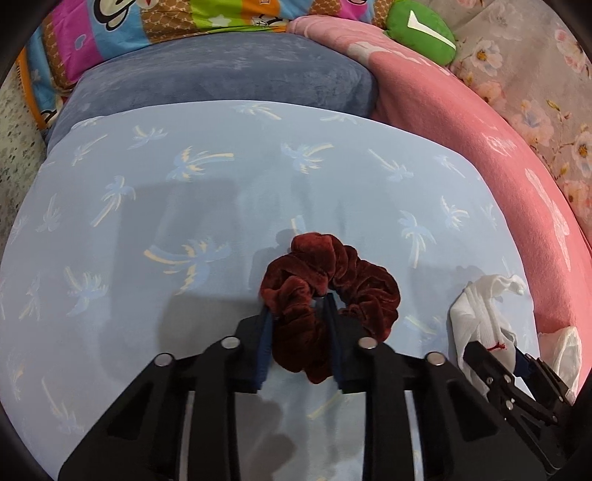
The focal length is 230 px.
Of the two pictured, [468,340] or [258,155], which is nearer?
[468,340]

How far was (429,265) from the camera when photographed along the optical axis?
16.2 centimetres

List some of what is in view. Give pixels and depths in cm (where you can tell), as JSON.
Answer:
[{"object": "dark red velvet scrunchie", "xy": [333, 292], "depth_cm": 12.3}, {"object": "sock", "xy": [481, 310], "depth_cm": 13.5}, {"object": "green plush", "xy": [422, 29]}, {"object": "dark blue pillow", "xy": [221, 74], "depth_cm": 28.6}, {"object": "light blue palm-print cushion", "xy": [184, 221], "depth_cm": 13.8}]

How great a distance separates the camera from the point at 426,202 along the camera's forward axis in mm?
197

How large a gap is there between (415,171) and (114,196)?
11.45 inches

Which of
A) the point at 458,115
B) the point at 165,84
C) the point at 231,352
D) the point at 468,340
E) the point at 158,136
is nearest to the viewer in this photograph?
the point at 231,352

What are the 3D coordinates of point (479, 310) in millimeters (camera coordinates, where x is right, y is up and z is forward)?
(144, -55, 136)

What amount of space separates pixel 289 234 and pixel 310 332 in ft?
0.229

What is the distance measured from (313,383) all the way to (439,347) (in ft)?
0.328

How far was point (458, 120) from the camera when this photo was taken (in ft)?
0.994

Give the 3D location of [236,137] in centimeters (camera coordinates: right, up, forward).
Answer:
(-5.9, 9.4, 18.5)

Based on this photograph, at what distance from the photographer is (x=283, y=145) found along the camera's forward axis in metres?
0.189

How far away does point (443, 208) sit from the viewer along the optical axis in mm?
201

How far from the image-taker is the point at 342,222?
0.162m

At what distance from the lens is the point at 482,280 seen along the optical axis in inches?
5.99

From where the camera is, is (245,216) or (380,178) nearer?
(245,216)

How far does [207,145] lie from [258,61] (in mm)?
306

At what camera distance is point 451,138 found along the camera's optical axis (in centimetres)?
32.7
